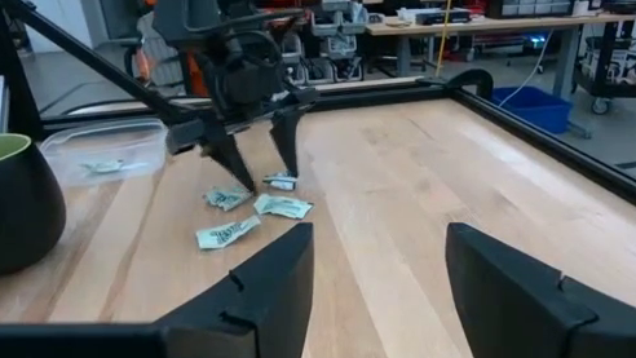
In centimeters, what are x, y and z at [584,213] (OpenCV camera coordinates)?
(26.4, 3.4, 40.0)

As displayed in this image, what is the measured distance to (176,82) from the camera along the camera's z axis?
264.3 centimetres

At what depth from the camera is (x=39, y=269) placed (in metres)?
0.383

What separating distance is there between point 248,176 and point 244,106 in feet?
0.255

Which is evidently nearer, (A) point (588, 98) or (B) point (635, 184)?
(B) point (635, 184)

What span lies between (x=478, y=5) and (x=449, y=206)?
9.706 ft

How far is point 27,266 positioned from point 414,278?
33.8 centimetres

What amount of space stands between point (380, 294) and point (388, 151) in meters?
0.276

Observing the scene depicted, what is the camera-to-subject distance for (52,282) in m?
0.365

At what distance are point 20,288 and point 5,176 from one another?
96mm

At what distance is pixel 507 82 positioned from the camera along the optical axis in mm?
3429

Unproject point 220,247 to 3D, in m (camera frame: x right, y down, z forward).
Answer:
(-0.089, 0.063, 0.393)

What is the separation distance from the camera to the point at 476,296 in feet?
0.283

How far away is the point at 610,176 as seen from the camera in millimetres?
437

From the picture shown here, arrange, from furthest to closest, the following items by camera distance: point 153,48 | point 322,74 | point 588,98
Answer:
point 588,98 → point 153,48 → point 322,74

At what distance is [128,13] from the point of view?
199.87 inches

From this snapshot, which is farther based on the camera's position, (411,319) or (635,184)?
(635,184)

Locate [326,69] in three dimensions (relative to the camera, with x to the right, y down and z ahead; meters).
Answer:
(0.051, -0.629, 2.377)

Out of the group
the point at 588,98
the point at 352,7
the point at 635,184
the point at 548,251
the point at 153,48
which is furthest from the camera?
the point at 588,98

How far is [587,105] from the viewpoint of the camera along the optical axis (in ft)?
10.179

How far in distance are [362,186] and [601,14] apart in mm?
2693

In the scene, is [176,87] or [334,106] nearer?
[334,106]

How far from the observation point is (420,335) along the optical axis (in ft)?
0.938
